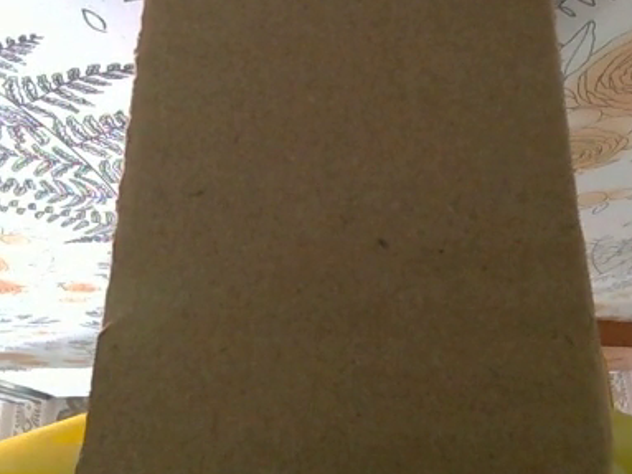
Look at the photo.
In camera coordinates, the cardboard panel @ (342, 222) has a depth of 6.6 centimetres.
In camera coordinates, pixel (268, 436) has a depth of 6.3 centimetres.
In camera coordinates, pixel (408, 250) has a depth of 6.5 centimetres.
